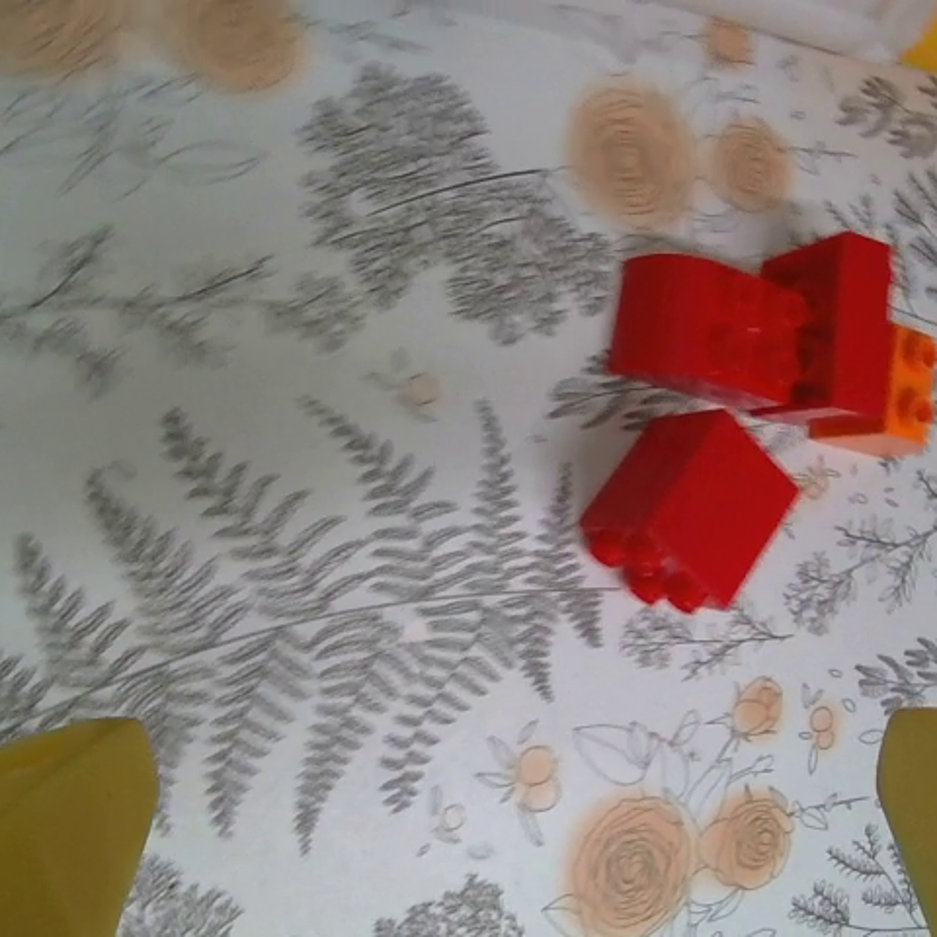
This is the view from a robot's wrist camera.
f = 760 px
- Does the TCP fall short of the orange brick after 30 centimetres along its heading? Answer yes or no.
- no
- left or right of the jaws: the orange brick
- right
